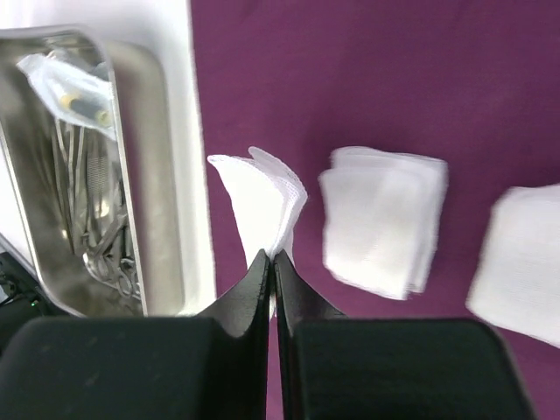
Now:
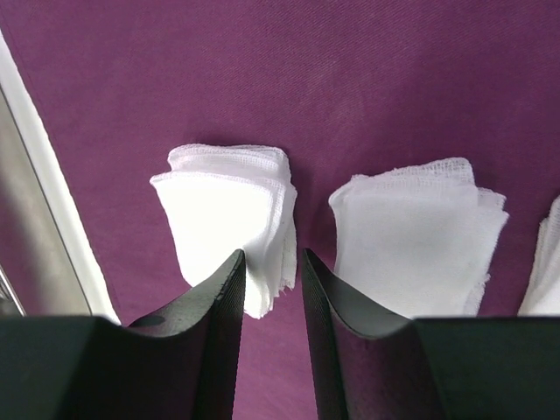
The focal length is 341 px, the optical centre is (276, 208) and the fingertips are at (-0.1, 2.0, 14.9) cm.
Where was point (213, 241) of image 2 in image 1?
[365, 234]
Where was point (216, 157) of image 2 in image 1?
[382, 161]
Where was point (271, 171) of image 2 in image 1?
[432, 178]
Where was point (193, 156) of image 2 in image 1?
[360, 157]
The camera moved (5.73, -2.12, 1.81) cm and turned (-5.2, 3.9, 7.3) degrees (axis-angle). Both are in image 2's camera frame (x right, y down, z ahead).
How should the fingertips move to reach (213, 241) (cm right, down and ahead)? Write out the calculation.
In image 1: (365, 234)
Lens distortion: small
Corrected for the turn = (365, 234) rotated by (5.2, -3.9, -7.3) degrees = (341, 193)
Parallax in x = 341 − 213 = 128 px
Pixels from centre = 341 − 276 = 65 px
Depth = (focal length × move right − pixels from centre × move ahead) ÷ parallax = (341 × 5.73 − 65 × 1.81) ÷ 128 = (1953.93 − 117.65) ÷ 128 = 1836.28 ÷ 128 = 14.3 cm
Right of the camera = (x − centre x) × depth ÷ focal length = (213 − 276) × 14.3 ÷ 341 = -2.6 cm
Down from the camera = (y − centre y) × depth ÷ focal length = (241 − 208) × 14.3 ÷ 341 = 1.4 cm
Offset = (right, down, depth) − fingertips = (-2.6, 1.4, 14.3) − (-0.1, 2.0, 14.9) = (-2.5, -0.6, -0.6) cm
Would the fingertips close on that exact spot? maybe
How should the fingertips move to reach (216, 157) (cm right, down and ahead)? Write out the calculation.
In image 1: (382, 161)
Lens distortion: small
Corrected for the turn = (382, 161) rotated by (5.2, -3.9, -7.3) degrees = (350, 118)
Parallax in x = 350 − 216 = 134 px
Pixels from centre = 350 − 276 = 74 px
Depth = (focal length × move right − pixels from centre × move ahead) ÷ parallax = (341 × 5.73 − 74 × 1.81) ÷ 134 = (1953.93 − 133.94) ÷ 134 = 1819.99 ÷ 134 = 13.6 cm
Right of the camera = (x − centre x) × depth ÷ focal length = (216 − 276) × 13.6 ÷ 341 = -2.4 cm
Down from the camera = (y − centre y) × depth ÷ focal length = (157 − 208) × 13.6 ÷ 341 = -2.0 cm
Offset = (right, down, depth) − fingertips = (-2.4, -2.0, 13.6) − (-0.1, 2.0, 14.9) = (-2.3, -4.0, -1.3) cm
Would the fingertips close on that exact spot? no
